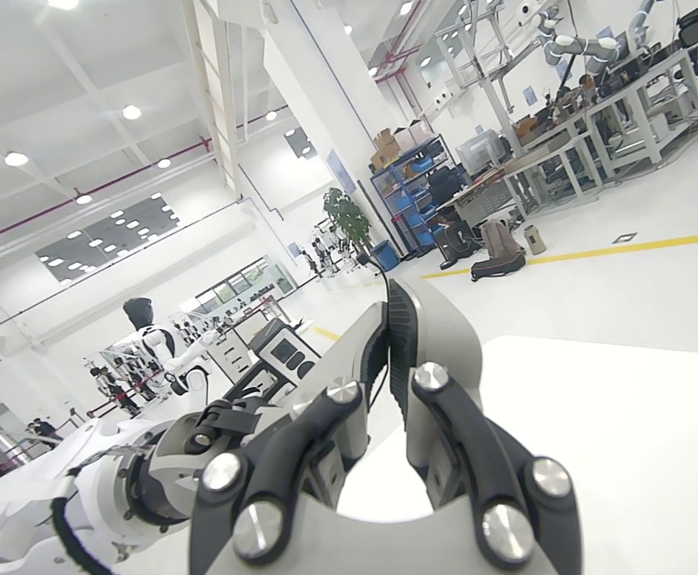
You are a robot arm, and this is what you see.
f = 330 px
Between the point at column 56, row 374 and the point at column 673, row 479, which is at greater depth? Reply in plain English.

The point at column 56, row 374 is further.

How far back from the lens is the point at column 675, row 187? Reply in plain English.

Roughly 7.8 feet.

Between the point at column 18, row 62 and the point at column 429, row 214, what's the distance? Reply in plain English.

About 18.8 feet.

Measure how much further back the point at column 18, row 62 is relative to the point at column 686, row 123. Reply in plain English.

Depth difference is 5.8 feet.

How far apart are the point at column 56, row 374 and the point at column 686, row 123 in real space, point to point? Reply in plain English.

31.7 feet

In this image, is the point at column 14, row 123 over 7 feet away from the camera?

Yes

